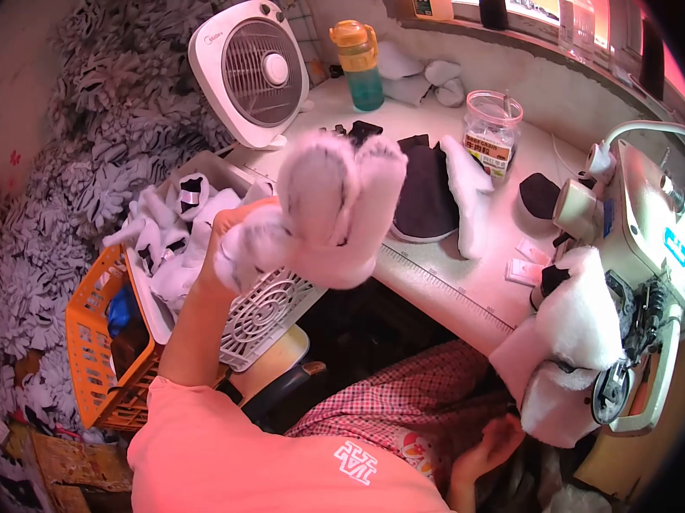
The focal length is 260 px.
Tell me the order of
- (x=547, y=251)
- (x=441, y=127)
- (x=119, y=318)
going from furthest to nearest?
(x=119, y=318) → (x=441, y=127) → (x=547, y=251)

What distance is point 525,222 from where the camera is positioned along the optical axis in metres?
0.36

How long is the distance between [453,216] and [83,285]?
1006 millimetres

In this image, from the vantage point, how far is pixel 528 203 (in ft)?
1.11

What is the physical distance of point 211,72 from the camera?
352mm

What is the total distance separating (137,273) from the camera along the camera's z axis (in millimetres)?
444

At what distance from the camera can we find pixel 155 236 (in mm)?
468

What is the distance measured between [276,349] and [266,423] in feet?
1.84

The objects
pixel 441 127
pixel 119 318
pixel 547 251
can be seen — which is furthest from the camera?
pixel 119 318

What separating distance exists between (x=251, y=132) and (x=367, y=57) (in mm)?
309

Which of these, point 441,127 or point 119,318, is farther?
point 119,318

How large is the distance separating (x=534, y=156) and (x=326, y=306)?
97.3 centimetres

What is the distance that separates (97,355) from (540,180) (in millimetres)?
1184

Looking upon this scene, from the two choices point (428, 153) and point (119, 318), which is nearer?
point (428, 153)

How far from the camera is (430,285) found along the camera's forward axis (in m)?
0.36

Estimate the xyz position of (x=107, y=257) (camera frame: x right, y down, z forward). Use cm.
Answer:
(-68.4, 0.7, 54.3)

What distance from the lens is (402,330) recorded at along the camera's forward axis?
980 millimetres

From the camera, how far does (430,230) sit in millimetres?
351

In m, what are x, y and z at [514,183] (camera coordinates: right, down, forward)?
(0.321, -0.130, 0.398)

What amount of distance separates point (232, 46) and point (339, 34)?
223 millimetres

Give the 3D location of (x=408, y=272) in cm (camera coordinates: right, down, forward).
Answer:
(9.5, 2.4, 37.1)

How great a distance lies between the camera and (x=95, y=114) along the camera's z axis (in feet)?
2.19
